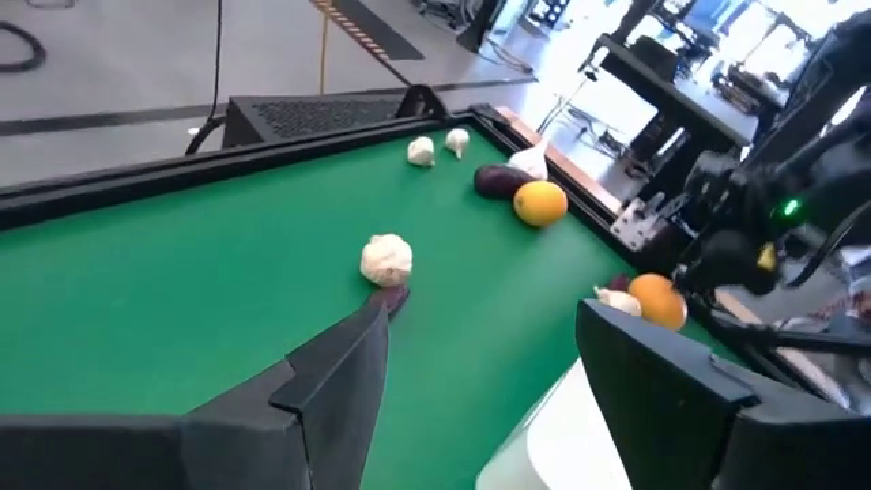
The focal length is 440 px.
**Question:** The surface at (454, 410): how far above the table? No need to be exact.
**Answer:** It's 0 cm up.

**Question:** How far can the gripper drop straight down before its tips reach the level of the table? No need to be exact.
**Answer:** I'd estimate 21 cm.

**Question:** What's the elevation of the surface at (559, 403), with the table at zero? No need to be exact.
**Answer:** Its height is 8 cm.

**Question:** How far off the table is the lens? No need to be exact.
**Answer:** The camera is at 29 cm.

